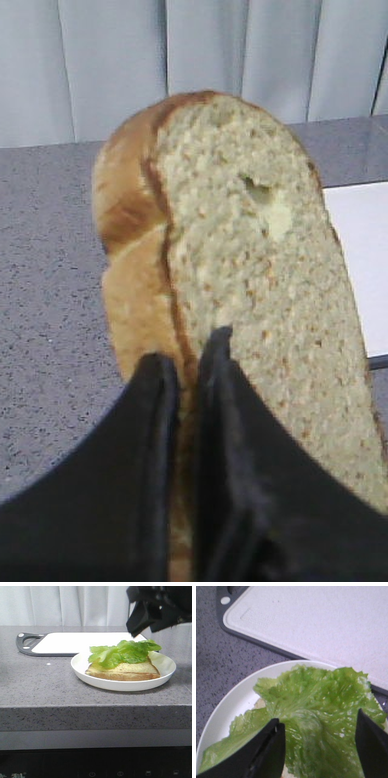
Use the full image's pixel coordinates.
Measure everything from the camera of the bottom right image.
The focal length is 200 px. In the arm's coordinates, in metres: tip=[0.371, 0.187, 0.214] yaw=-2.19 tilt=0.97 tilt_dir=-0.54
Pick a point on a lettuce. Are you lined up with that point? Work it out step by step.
Lettuce: pixel (316, 718)
Spot straight below the gripper: (327, 753)
Gap right in the picture ≈ -0.007 m
Gap up in the picture ≈ 0.027 m
Picture right, in the arm's axes = (cos(yaw), sin(yaw)) = (cos(-2.19), sin(-2.19)) = (-0.580, -0.814)
Picture up, in the arm's axes = (-sin(yaw), cos(yaw)) = (0.814, -0.580)
Move = gap right × picture right + gap up × picture up = -0.007 × (-0.580, -0.814) + 0.027 × (0.814, -0.580) = (0.026, -0.010) m
New position = tip + move = (0.371, 0.187) + (0.026, -0.010) = (0.397, 0.177) m
Length of the move = √(0.026² + (-0.010)²) = 0.028 m
Lined up (within 0.02 m)? 0.028 ≥ 0.02, so no
